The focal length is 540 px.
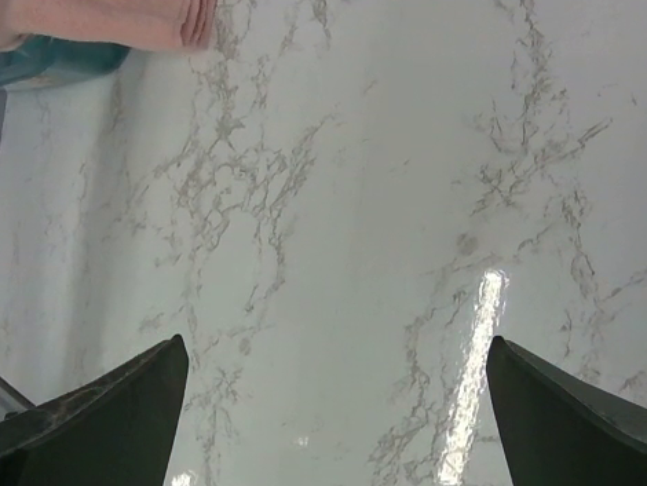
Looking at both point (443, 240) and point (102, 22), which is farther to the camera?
point (102, 22)

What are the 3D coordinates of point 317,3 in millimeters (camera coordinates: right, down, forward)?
(-4, -175, 404)

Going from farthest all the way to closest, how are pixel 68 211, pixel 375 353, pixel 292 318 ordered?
1. pixel 68 211
2. pixel 292 318
3. pixel 375 353

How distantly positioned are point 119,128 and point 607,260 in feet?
1.53

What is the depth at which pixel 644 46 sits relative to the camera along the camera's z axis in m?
0.27

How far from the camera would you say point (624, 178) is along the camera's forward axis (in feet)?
0.87

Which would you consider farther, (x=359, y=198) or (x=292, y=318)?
(x=292, y=318)

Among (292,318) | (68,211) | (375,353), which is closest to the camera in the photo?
(375,353)

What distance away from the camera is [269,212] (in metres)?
0.41

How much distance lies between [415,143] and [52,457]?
0.29 m

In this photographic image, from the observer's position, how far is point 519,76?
0.30 metres

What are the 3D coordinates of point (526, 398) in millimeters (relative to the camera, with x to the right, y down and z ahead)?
(45, 34, 115)

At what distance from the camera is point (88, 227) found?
57.2 cm

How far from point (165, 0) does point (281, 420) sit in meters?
0.36

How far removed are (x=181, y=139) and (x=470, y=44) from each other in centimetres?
27.0

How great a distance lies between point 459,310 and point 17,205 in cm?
59.1

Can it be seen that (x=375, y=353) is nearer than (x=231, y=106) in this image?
Yes

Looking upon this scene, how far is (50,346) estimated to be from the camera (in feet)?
1.98

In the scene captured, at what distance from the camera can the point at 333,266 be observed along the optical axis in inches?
14.61

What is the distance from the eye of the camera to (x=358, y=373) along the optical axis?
1.151 feet

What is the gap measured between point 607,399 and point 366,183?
0.28 meters

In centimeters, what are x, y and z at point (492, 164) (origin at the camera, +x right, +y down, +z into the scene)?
(9.7, -4.5, 30.9)

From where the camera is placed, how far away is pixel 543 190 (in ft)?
0.95
